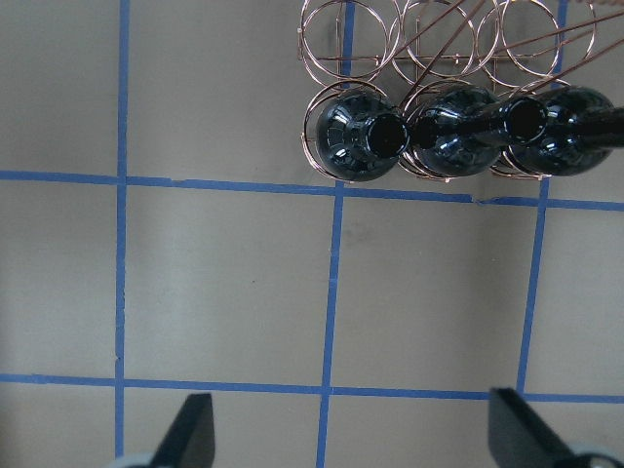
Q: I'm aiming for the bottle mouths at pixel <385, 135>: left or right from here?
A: From what I can see, right.
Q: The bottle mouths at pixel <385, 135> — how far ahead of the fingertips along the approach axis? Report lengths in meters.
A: Around 0.105 m forward.
